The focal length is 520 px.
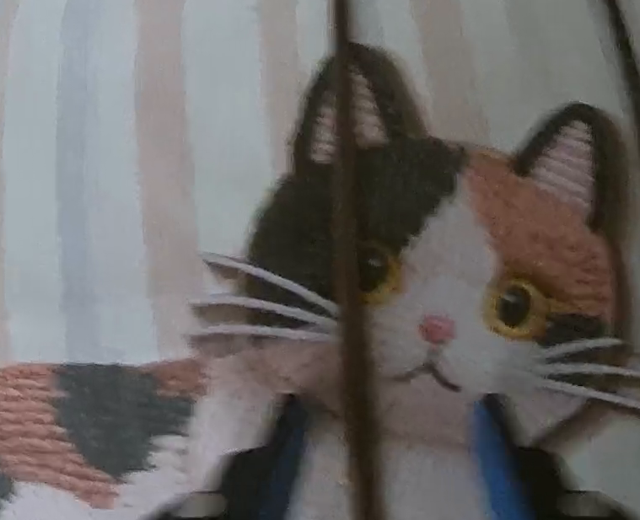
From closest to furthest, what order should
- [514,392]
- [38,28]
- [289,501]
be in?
[289,501]
[514,392]
[38,28]

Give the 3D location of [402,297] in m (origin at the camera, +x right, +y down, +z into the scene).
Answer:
(0.021, 0.010, 0.130)

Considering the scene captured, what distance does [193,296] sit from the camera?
134mm

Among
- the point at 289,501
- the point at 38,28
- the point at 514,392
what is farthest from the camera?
the point at 38,28

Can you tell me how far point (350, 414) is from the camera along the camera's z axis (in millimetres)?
128

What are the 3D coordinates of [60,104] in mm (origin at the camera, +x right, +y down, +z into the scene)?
(-83, -49, 143)

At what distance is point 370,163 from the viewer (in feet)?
0.439

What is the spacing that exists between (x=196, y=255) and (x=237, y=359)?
0.096 feet

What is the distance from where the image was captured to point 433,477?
0.124m

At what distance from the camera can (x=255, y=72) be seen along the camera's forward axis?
13.9 cm

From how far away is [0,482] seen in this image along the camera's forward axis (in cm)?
13.3

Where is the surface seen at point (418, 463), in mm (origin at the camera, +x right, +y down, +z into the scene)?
(25, 53, 125)

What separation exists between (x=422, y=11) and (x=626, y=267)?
0.311 feet

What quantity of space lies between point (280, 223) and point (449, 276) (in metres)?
0.046

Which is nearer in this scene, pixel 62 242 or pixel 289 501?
pixel 289 501

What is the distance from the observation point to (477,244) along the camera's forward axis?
13.0cm

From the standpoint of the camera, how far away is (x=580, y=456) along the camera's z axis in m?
0.122

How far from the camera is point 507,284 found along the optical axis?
0.128 m

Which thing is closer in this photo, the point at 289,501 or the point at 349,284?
the point at 289,501

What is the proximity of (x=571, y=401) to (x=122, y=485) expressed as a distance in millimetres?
128

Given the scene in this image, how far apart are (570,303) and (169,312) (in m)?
0.107

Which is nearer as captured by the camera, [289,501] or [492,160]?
[289,501]

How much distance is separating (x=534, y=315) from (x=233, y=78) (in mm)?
105
